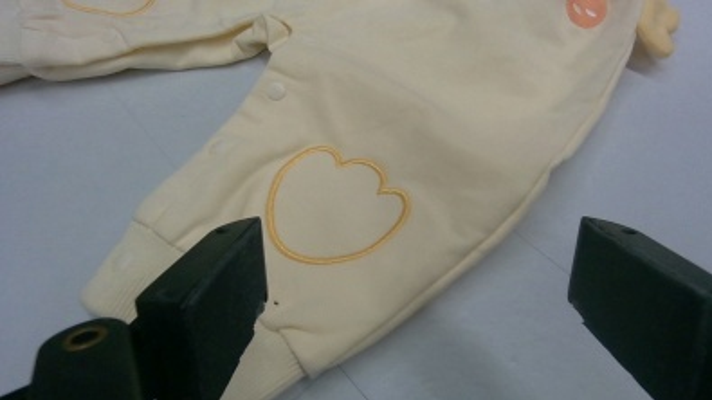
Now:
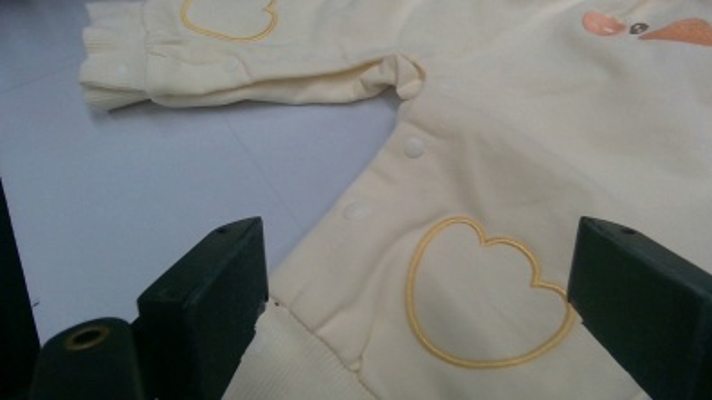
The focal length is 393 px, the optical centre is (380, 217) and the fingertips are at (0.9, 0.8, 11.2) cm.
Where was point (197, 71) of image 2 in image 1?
[74, 42]
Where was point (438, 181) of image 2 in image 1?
[299, 117]
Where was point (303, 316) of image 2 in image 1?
[164, 233]
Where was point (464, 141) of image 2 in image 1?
[320, 80]
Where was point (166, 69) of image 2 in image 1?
[41, 41]
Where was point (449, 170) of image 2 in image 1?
[310, 107]
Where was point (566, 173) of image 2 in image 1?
[409, 99]
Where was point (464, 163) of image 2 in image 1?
[321, 99]
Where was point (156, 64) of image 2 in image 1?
[30, 37]
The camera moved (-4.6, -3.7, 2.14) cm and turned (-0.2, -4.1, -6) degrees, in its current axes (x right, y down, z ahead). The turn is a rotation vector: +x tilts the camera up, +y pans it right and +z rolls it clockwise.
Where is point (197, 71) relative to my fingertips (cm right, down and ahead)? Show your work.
Match in image 1: (74, 42)
Lens distortion: small
Without the rotation = (74, 42) rotated by (0.2, 4.1, 6) degrees = (135, 21)
Parallax in x = 135 - 197 = -62 px
Pixels from centre = 135 - 380 = -245 px
Depth = (focal length * move right - pixels from centre * move ahead) / parallax = (393 * (-4.6) - (-245) * 2.14) / (-62) = (-1807.8 - (-524.3)) / (-62) = -1283.5 / (-62) = 20.7 cm
Right of the camera = (x - centre x) * depth / focal length = (197 - 380) * 20.7 / 393 = -9.6 cm
Down from the camera = (y - centre y) * depth / focal length = (71 - 217) * 20.7 / 393 = -7.7 cm
Offset = (right, down, depth) - fingertips = (-9.6, -7.7, 20.7) - (0.9, 0.8, 11.2) = (-10.5, -8.5, 9.5) cm
Between the fingers? no
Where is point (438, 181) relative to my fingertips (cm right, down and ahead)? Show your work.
Match in image 1: (299, 117)
Lens distortion: small
Without the rotation = (299, 117) rotated by (0.2, 4.1, 6) degrees = (339, 110)
Parallax in x = 339 - 438 = -99 px
Pixels from centre = 339 - 380 = -41 px
Depth = (focal length * move right - pixels from centre * move ahead) / parallax = (393 * (-4.6) - (-41) * 2.14) / (-99) = (-1807.8 - (-87.74)) / (-99) = -1720.06 / (-99) = 17.4 cm
Right of the camera = (x - centre x) * depth / focal length = (438 - 380) * 17.4 / 393 = 2.6 cm
Down from the camera = (y - centre y) * depth / focal length = (181 - 217) * 17.4 / 393 = -1.6 cm
Offset = (right, down, depth) - fingertips = (2.6, -1.6, 17.4) - (0.9, 0.8, 11.2) = (1.7, -2.4, 6.2) cm
Between the fingers? no
